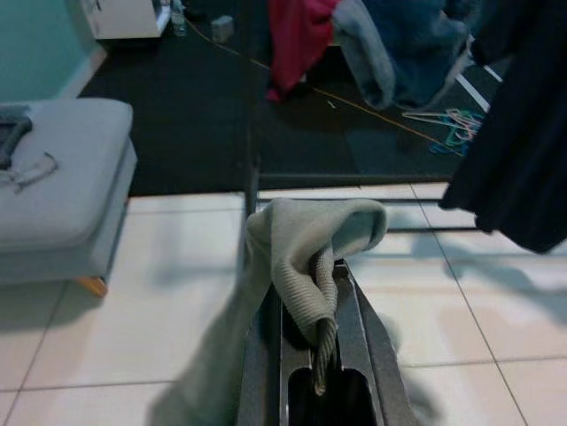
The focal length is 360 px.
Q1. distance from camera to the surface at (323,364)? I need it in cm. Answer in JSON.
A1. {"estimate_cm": 6.7}

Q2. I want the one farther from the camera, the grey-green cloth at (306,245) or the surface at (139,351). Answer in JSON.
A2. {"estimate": "surface at (139,351)"}

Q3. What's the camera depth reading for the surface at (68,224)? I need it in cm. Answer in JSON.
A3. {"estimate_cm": 69.2}

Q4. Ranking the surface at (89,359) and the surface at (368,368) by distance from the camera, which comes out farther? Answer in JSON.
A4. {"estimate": "surface at (89,359)"}

